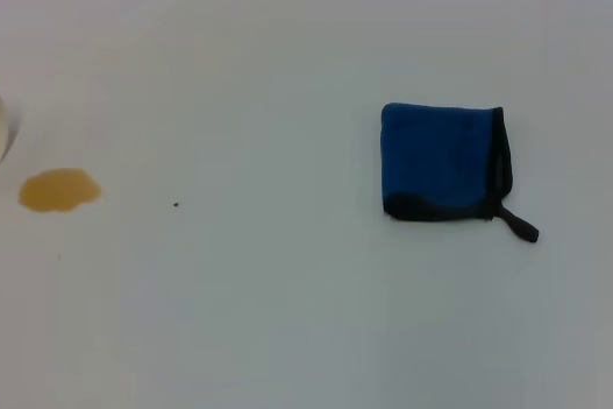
Query: distance from camera to the stain seen at (x=57, y=189)? (Unit: cm) Format: JSON
Result: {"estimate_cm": 59.6}
Query: how long the stain seen at (x=57, y=189) in real life
(Unit: cm) Format: JSON
Result: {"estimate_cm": 6.6}
